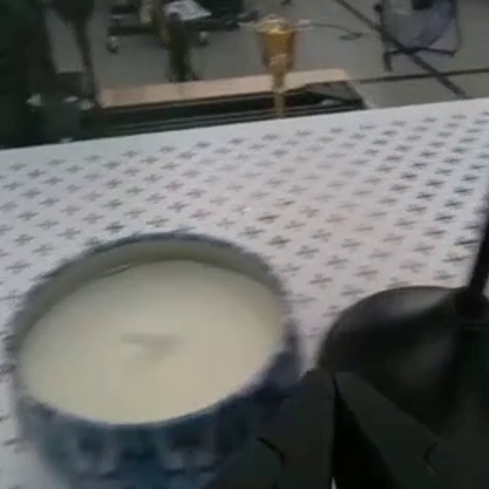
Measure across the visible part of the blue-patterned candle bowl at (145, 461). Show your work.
Actual size: about 5.9 cm
Edge pixels: (44, 456), (253, 255)
Size in the image = sqrt((253 - 44)^2 + (456 - 255)^2) = 290 px
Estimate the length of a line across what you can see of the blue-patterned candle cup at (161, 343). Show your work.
Actual size: about 5.9 cm
Edge pixels: (44, 456), (253, 255)
Size in the image = sqrt((253 - 44)^2 + (456 - 255)^2) = 290 px
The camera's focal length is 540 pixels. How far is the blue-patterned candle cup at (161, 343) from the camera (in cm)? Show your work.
Depth = focal length * actual size / size in the image = 540 * 5.9 / 290 = 11.0 cm
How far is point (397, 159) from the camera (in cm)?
23.4
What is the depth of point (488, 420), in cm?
11.6
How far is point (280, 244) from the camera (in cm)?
19.0
